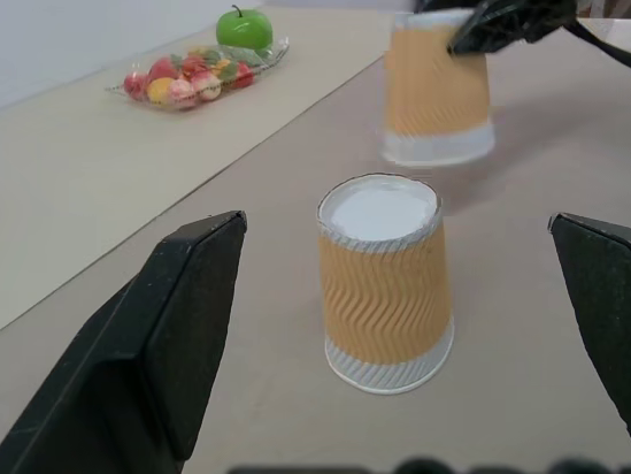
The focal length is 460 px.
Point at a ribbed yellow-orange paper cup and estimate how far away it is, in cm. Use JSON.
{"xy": [387, 313], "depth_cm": 19.3}
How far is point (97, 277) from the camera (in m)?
0.303
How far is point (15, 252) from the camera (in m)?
0.336
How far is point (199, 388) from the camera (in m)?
0.074
